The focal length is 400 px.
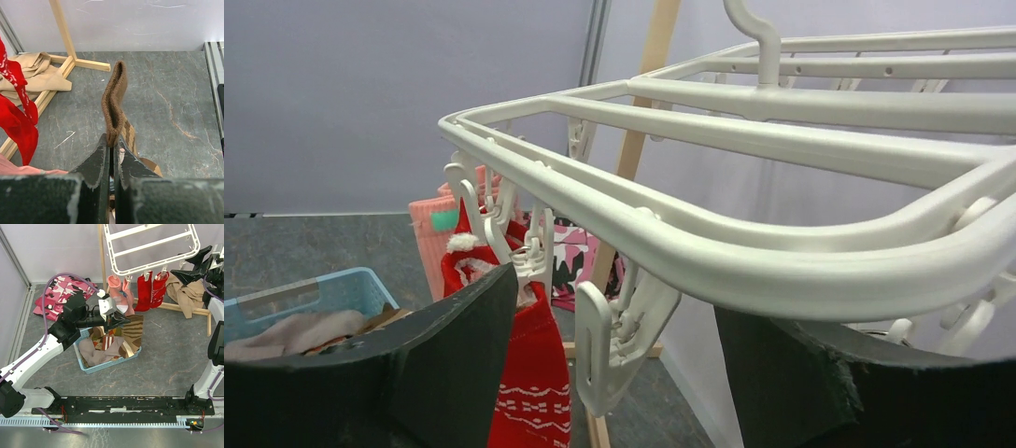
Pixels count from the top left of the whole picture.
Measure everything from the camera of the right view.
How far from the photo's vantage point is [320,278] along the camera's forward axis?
21.38 inches

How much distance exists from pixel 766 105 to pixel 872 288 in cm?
20.0

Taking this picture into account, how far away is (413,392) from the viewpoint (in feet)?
0.24

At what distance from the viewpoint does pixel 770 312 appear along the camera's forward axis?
0.301 ft

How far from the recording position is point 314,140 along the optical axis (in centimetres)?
79.3

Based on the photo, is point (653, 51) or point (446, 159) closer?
point (653, 51)

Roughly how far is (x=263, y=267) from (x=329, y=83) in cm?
35.3

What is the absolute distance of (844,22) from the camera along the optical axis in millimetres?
420

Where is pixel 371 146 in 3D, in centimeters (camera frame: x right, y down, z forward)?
(-51.6, -16.4, 84.1)

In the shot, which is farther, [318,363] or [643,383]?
[643,383]

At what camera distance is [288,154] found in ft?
2.58

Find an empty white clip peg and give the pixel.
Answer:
[611, 345]

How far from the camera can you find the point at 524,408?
218mm

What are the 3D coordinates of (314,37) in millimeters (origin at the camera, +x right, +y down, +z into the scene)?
(-540, -334, 711)

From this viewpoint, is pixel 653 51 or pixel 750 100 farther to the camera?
pixel 653 51

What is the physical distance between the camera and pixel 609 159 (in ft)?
2.92

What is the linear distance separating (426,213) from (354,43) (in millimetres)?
644

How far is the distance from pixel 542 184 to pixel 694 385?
0.55m
